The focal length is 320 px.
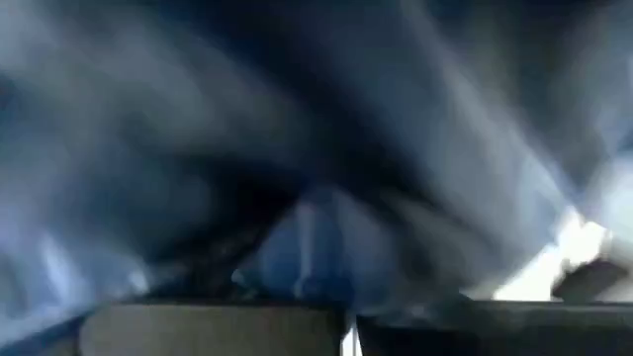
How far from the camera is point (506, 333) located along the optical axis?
35 millimetres

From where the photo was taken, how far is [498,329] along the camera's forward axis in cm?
3.5
